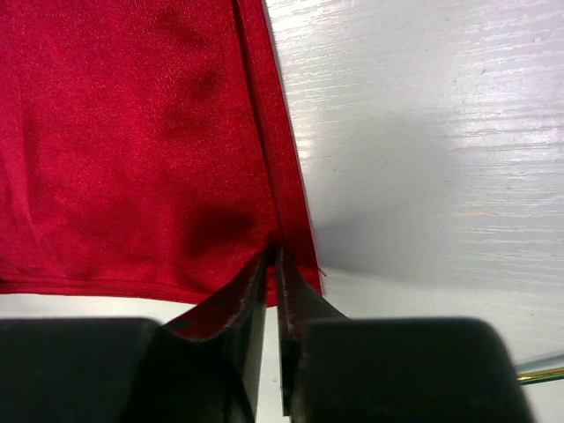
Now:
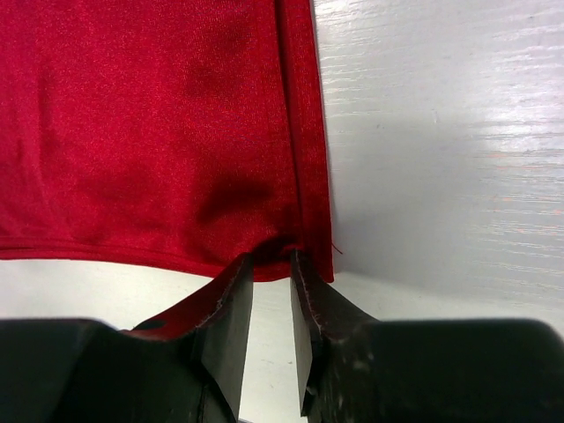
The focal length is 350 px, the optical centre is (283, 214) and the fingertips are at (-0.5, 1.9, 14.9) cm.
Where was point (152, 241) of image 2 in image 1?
[145, 273]
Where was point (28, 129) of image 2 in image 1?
[16, 175]
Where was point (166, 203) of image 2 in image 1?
[154, 236]
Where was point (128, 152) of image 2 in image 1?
[114, 191]
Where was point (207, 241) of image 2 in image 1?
[196, 272]
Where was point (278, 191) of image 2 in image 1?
[259, 220]
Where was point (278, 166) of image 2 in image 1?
[258, 197]
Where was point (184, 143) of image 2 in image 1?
[167, 180]
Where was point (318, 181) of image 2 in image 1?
[297, 203]
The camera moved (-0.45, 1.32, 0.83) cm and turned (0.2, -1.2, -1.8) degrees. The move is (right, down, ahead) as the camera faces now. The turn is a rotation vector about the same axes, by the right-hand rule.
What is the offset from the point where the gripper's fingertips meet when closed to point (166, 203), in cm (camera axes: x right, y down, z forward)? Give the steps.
In image 1: (154, 236)
Lens distortion: small
With the camera's turn undone = (154, 236) rotated by (-0.2, 1.2, 1.8) degrees = (162, 233)
Shift in y = 233 − 203 = 30 px
Pixels from centre = 233 − 214 = 19 px
Depth = (focal length × move down − pixels from centre × move ahead) / shift = (350 × 1.32 − 19 × 0.83) / 30 = (462 − 15.77) / 30 = 446.23 / 30 = 14.9 cm
Right of the camera = (x − centre x) × depth / focal length = (166 − 283) × 14.9 / 350 = -5.0 cm
Down from the camera = (y − centre y) × depth / focal length = (203 − 214) × 14.9 / 350 = -0.5 cm
From the fingertips = (right, down, depth) − fingertips = (-5.0, -0.5, 14.9) − (-0.5, 1.9, 14.9) = (-4.5, -2.4, 0.0) cm
Between the fingers? no
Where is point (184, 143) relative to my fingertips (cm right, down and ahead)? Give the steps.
In image 1: (167, 180)
Lens distortion: small
With the camera's turn undone = (167, 180) rotated by (-0.2, 1.2, 1.8) degrees = (176, 178)
Shift in y = 178 − 143 = 35 px
Pixels from centre = 178 − 214 = -36 px
Depth = (focal length × move down − pixels from centre × move ahead) / shift = (350 × 1.32 − (-36) × 0.83) / 35 = (462 − (-29.88)) / 35 = 491.88 / 35 = 14.1 cm
Right of the camera = (x − centre x) × depth / focal length = (184 − 283) × 14.1 / 350 = -4.0 cm
Down from the camera = (y − centre y) × depth / focal length = (143 − 214) × 14.1 / 350 = -2.9 cm
From the fingertips = (right, down, depth) − fingertips = (-4.0, -2.9, 14.1) − (-0.5, 1.9, 14.9) = (-3.5, -4.8, -0.8) cm
Between the fingers? no
